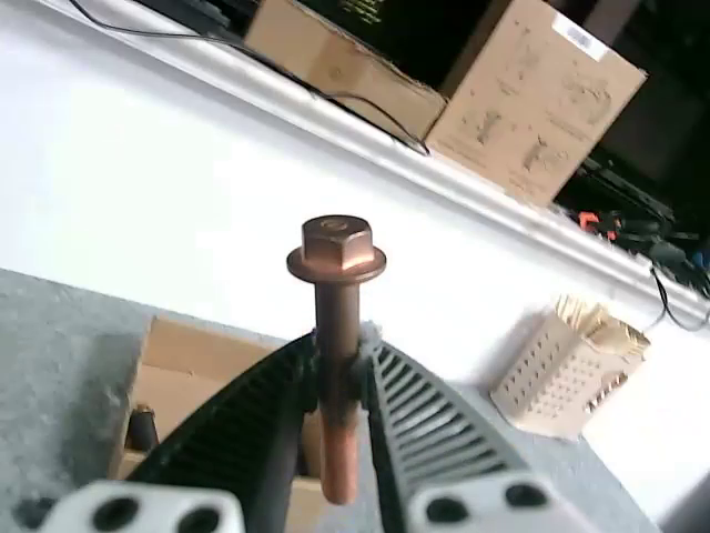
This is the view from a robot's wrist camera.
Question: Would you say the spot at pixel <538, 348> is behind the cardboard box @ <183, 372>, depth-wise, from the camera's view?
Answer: Yep

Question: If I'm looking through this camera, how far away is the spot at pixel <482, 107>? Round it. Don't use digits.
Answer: Twenty inches

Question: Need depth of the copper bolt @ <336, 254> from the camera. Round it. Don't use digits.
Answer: Four inches

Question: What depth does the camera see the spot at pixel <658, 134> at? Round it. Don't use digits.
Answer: Twenty-eight inches

